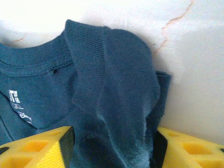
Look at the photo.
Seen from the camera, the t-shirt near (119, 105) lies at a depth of 68 millimetres.
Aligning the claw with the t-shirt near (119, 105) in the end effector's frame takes 3 millimetres right and 32 millimetres up.
